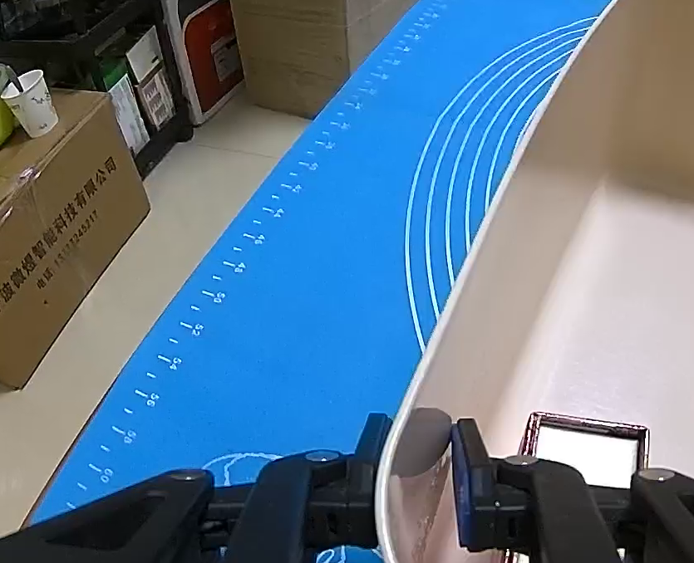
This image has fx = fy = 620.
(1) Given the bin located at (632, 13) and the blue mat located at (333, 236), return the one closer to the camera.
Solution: The bin.
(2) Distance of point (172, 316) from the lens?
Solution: Maybe 27.9 centimeters.
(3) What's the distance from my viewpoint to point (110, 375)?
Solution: 79.4 centimeters from the camera.
